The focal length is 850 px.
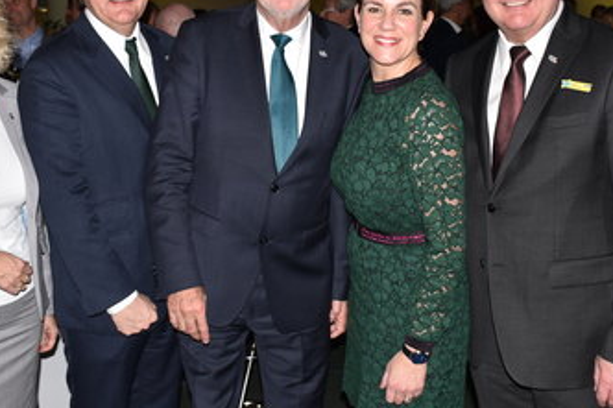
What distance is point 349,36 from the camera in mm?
2440

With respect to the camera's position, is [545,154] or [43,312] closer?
[545,154]

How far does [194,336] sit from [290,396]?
32 centimetres

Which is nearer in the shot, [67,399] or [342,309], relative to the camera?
[342,309]

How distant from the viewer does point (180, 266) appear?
7.32 ft

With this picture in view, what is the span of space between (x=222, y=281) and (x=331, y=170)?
42 centimetres

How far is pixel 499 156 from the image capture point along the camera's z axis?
211cm

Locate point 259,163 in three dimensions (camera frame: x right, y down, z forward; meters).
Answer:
(-0.13, -0.11, 2.24)

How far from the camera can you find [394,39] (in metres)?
2.10

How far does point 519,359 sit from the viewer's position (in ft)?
7.01

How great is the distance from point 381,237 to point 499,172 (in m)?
0.34

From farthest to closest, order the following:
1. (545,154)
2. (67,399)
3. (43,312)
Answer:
(67,399) → (43,312) → (545,154)

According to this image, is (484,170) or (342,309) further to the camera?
(342,309)

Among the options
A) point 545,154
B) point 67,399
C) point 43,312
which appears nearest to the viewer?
point 545,154

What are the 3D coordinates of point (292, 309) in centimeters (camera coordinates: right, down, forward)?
(-4, 28, 232)

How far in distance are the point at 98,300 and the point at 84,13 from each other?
0.83m

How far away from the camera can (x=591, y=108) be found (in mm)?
1976

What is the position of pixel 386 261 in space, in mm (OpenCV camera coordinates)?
(201, 143, 2171)

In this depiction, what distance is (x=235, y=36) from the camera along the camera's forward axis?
7.55 ft

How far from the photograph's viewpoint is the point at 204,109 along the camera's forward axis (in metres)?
2.26

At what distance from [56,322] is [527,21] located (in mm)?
1562

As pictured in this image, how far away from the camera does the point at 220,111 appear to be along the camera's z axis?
2.24 metres

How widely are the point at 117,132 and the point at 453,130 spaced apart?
0.92 metres
